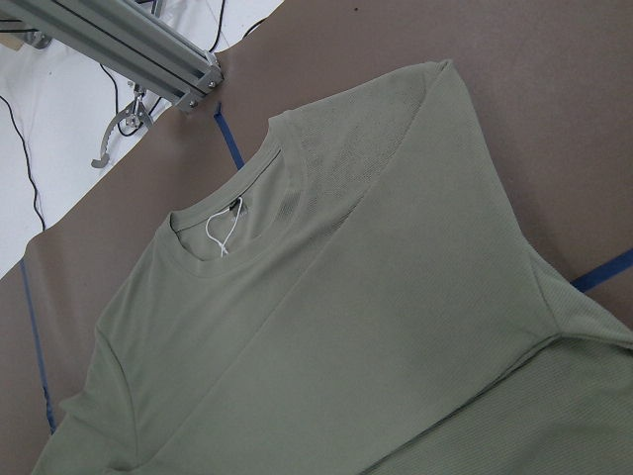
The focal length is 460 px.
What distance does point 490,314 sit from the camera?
0.33 meters

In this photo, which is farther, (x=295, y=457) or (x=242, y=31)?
(x=242, y=31)

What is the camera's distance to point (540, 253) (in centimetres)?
33.3

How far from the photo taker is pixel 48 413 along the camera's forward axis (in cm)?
58.8

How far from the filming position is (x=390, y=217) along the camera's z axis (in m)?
0.39

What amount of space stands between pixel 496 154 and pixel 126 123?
62.3 centimetres

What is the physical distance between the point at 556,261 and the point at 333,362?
194 mm

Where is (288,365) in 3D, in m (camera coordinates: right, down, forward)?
(-0.027, 0.118, 0.417)

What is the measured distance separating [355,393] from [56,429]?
418 mm

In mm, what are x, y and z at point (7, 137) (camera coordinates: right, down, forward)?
(-670, -214, 984)

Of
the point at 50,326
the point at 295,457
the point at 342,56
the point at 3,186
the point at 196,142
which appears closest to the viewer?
the point at 295,457

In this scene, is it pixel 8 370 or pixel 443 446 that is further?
pixel 8 370

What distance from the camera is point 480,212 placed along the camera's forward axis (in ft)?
1.15

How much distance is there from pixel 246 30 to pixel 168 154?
0.811 feet

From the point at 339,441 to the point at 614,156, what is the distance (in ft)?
0.98

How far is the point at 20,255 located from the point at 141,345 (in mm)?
526

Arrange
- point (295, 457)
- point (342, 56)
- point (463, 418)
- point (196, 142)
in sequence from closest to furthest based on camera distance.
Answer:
point (463, 418), point (295, 457), point (342, 56), point (196, 142)

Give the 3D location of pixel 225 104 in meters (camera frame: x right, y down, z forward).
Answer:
(-0.105, -0.148, 0.516)

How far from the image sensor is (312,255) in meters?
0.43

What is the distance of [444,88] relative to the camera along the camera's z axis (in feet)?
1.22

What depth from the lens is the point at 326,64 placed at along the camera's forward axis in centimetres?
45.6

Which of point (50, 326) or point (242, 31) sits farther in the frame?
point (242, 31)

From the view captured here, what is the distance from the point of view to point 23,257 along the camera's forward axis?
67.5cm
